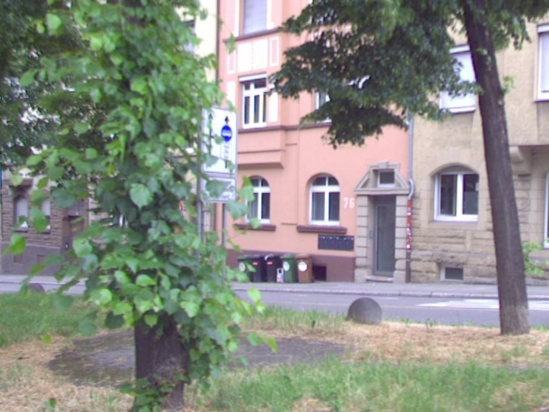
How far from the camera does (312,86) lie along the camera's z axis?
6.92 meters

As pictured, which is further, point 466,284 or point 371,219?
point 371,219

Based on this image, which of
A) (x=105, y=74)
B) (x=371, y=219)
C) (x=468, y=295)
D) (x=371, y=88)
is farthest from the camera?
(x=371, y=219)

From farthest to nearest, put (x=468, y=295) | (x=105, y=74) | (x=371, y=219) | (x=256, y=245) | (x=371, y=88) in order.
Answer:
(x=256, y=245)
(x=371, y=219)
(x=468, y=295)
(x=371, y=88)
(x=105, y=74)

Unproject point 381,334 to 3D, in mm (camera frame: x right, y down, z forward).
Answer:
(1295, 1503, 8675)

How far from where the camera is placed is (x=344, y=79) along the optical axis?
7049mm

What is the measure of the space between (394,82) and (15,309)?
7676 millimetres

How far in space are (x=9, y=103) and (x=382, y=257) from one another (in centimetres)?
1358

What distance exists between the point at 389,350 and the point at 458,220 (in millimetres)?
13255

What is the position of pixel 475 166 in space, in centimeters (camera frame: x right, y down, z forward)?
(546, -103, 1956)

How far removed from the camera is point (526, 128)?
697 inches

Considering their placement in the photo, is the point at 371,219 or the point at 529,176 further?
the point at 371,219

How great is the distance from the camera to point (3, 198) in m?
40.2

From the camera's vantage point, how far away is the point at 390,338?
8334 mm

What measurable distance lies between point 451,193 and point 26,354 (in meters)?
15.5

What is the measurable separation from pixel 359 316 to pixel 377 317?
261mm

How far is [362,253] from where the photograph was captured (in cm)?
2229

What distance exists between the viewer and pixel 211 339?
890 centimetres

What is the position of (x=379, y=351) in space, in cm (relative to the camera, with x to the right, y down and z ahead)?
(112, 148, 757)

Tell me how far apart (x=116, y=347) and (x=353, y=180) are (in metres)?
15.0

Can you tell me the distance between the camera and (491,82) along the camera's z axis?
7878mm

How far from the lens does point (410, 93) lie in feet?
23.8

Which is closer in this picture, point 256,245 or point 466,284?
point 466,284
